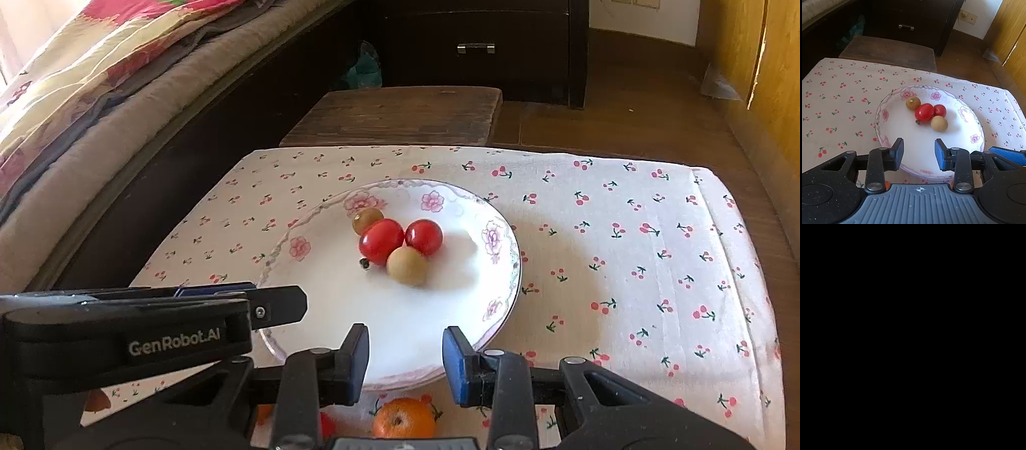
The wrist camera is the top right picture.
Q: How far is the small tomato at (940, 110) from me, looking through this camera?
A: 27.1 cm
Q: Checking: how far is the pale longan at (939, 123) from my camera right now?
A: 25.6 cm
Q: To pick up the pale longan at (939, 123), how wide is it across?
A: 3.2 cm
